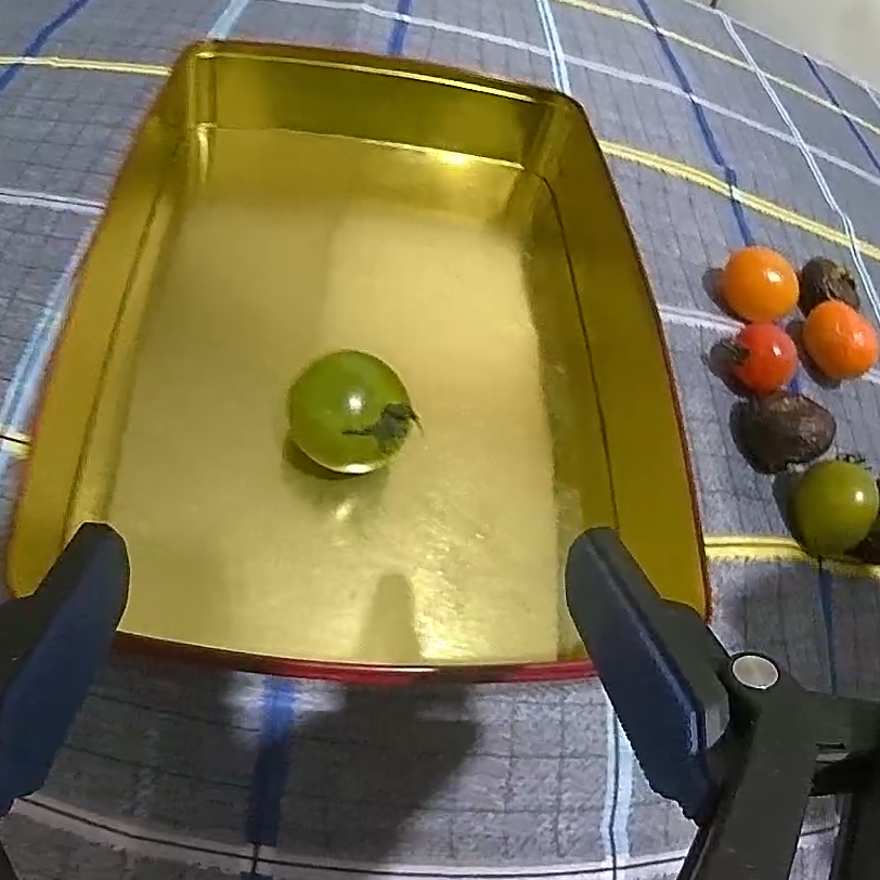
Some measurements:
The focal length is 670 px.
1. Approaching the green tomato seen at x=350, y=418 to sweep it over to the dark brown fruit seen at x=784, y=428: come at it from the left or right, in camera terms?
left
2. If this photo were flipped horizontally, left to right, would the red tomato seen at x=760, y=359 be on the right or left side of the green tomato seen at x=350, y=418?
left
3. Which side of the frame, left or right, is free of the dark brown fruit seen at x=784, y=428?
left
